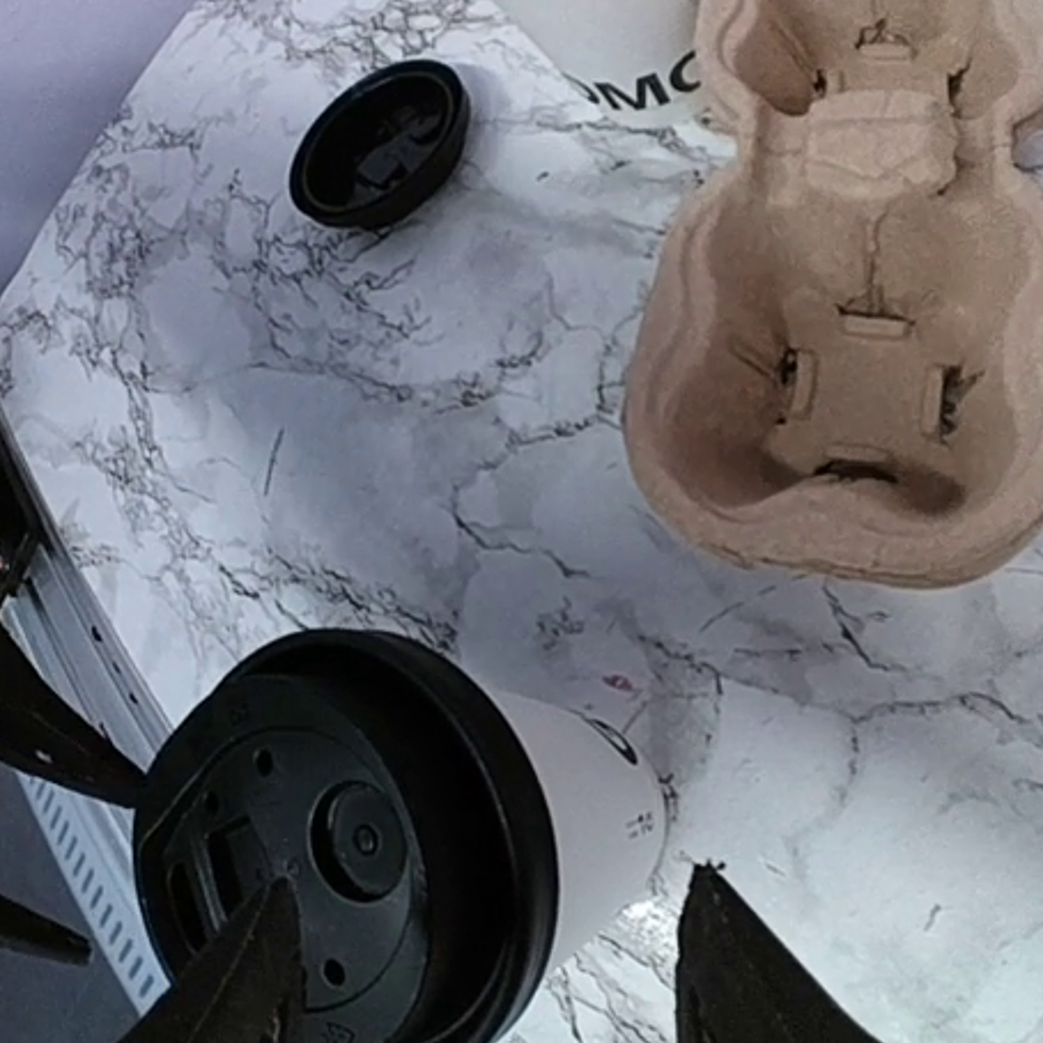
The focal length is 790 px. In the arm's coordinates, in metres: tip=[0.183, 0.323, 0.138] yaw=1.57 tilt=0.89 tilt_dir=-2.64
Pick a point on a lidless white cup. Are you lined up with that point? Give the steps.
Lidless white cup: pixel (614, 31)
Going straight down, the gripper lands at: (552, 898)
Error right in the picture ≈ 0.009 m
Error up in the picture ≈ 0.228 m
Picture right, in the arm's axes = (cos(yaw), sin(yaw)) = (cos(1.57), sin(1.57)) = (0.001, 1.000)
Picture up, in the arm's axes = (-sin(yaw), cos(yaw)) = (-1.000, 0.001)
Move = error right × picture right + error up × picture up = 0.009 × (0.001, 1.000) + 0.228 × (-1.000, 0.001) = (-0.228, 0.009) m
New position = tip + move = (0.183, 0.323) + (-0.228, 0.009) = (-0.045, 0.332) m
Length of the move = √((-0.228)² + 0.009²) = 0.228 m
Lined up (within 0.02 m)? 0.228 ≥ 0.02, so no
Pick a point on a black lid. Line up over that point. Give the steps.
Black lid: pixel (384, 148)
Going straight down, the gripper lands at: (552, 898)
Error right in the picture ≈ -0.120 m
Error up in the picture ≈ 0.282 m
Picture right, in the arm's axes = (cos(yaw), sin(yaw)) = (cos(1.57), sin(1.57)) = (0.001, 1.000)
Picture up, in the arm's axes = (-sin(yaw), cos(yaw)) = (-1.000, 0.001)
Move = error right × picture right + error up × picture up = -0.120 × (0.001, 1.000) + 0.282 × (-1.000, 0.001) = (-0.282, -0.120) m
New position = tip + move = (0.183, 0.323) + (-0.282, -0.120) = (-0.099, 0.203) m
Length of the move = √((-0.282)² + (-0.120)²) = 0.306 m
Lined up before moving (within 0.02 m)? 0.306 ≥ 0.02, so no
